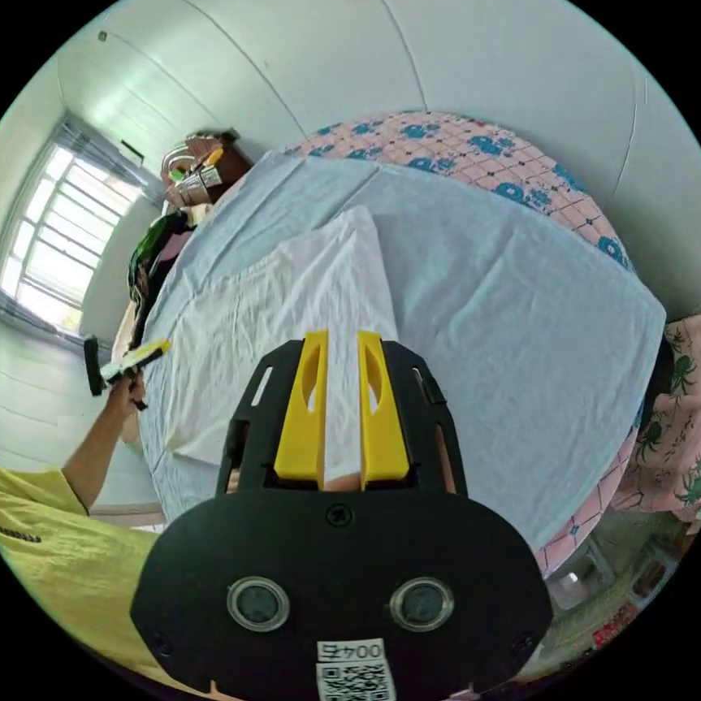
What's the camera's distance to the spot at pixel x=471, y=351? Maybe 0.271 m.
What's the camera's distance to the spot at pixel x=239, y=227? Maybe 0.599 m.
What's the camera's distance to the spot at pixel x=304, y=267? Maybe 0.414 m.
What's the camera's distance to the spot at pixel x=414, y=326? Maybe 0.307 m.
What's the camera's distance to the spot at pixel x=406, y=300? Maybe 0.320 m.
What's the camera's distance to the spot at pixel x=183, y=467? Maybe 0.449 m.
